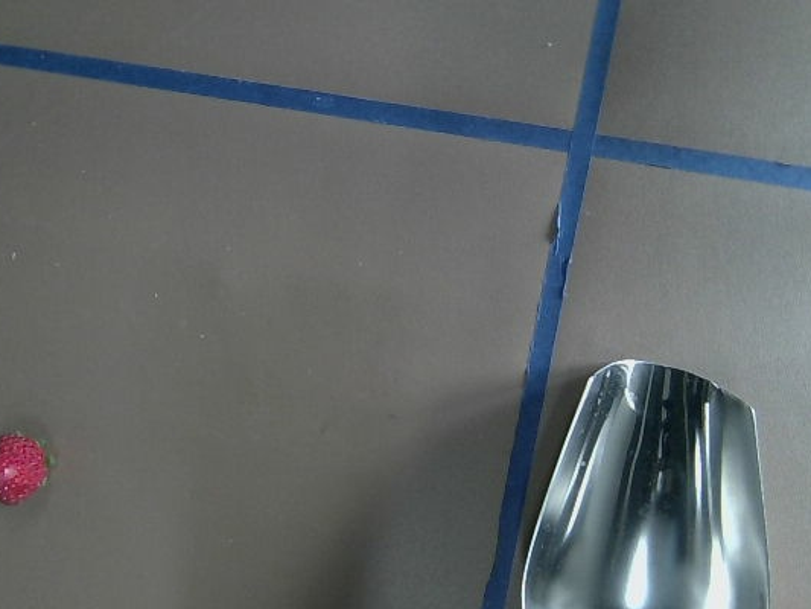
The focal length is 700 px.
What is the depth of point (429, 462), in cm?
32.4
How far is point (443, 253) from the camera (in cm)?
32.2
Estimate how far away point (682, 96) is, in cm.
31.2
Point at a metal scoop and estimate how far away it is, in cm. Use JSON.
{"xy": [645, 585], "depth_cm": 29.3}
